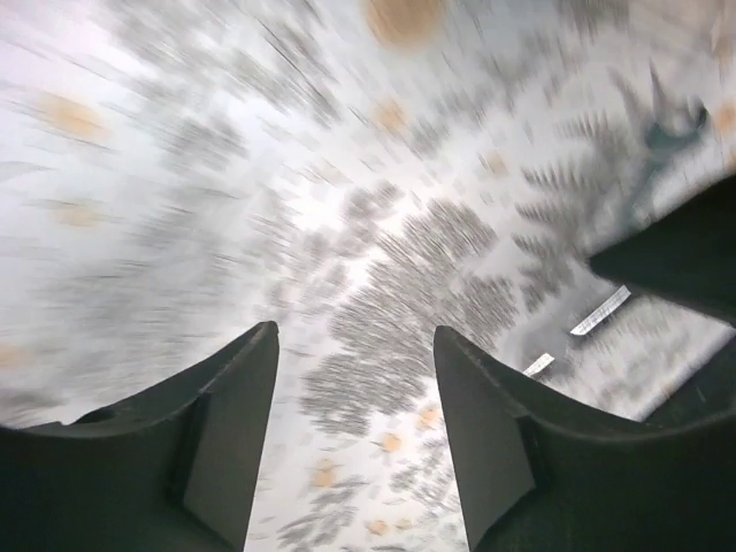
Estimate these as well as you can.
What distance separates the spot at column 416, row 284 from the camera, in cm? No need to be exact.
26 cm
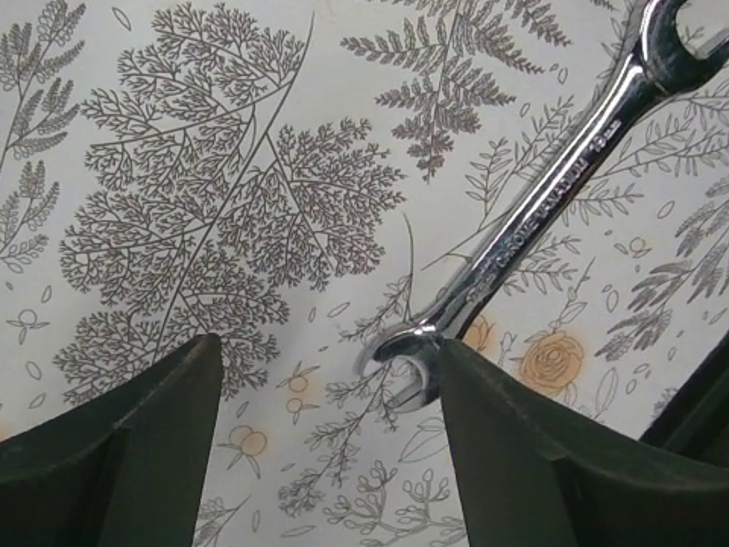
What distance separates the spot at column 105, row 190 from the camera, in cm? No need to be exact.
19 cm
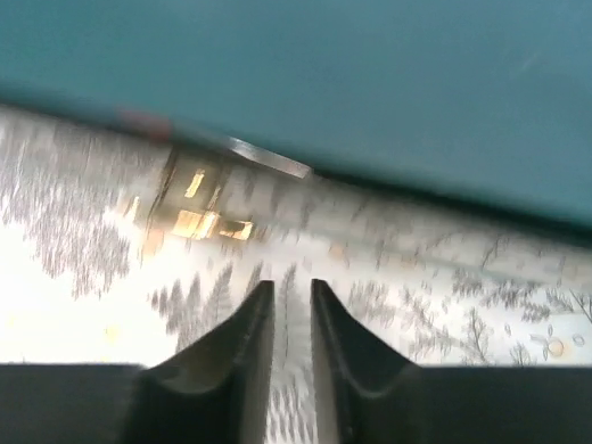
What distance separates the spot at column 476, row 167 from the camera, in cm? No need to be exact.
10 cm
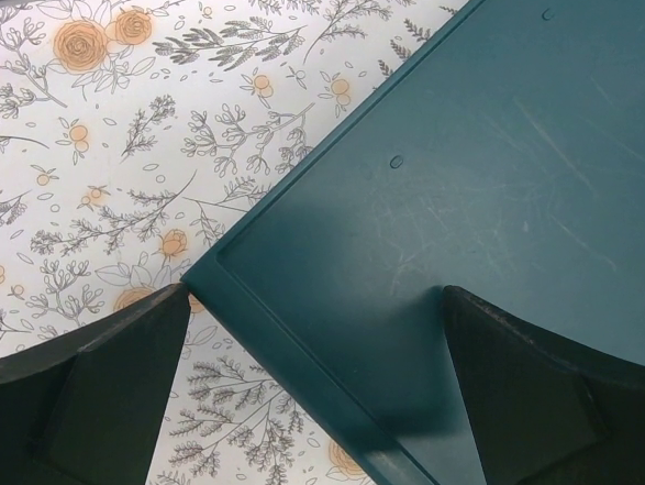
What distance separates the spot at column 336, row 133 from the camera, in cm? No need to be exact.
15 cm
